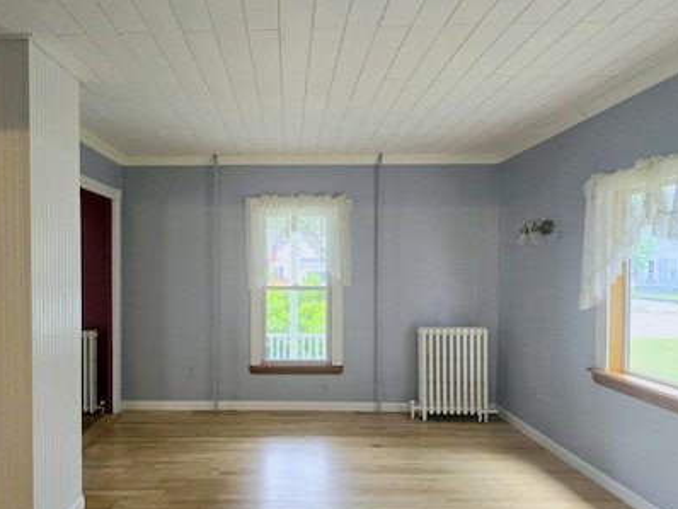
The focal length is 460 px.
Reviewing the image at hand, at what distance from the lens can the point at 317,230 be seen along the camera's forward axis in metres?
4.63

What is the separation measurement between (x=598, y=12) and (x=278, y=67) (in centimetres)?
146

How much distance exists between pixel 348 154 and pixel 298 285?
4.56 feet

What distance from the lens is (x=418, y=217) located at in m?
4.82

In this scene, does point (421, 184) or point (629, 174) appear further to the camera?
point (421, 184)

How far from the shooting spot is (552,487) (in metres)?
3.16

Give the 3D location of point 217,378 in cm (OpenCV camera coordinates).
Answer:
(-126, 127, 449)

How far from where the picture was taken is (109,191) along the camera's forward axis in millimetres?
4124

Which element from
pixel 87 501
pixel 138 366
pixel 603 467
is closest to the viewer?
pixel 87 501

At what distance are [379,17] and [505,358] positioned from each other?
141 inches

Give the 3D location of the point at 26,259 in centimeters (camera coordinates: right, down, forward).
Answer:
(-151, 2, 203)

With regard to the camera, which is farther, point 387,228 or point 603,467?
point 387,228

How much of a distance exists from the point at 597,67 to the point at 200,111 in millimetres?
2405

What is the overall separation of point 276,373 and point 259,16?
341cm

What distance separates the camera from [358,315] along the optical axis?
186 inches

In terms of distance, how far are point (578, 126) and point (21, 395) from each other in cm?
393

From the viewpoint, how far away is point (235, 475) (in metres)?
3.06

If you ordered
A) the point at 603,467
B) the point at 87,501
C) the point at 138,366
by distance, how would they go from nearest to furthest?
the point at 87,501 → the point at 603,467 → the point at 138,366

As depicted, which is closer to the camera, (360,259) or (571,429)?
(571,429)

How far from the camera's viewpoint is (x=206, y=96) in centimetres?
291

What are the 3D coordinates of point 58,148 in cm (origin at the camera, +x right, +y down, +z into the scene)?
(-150, -56, 231)

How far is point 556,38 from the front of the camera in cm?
242

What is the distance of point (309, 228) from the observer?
4.61 m
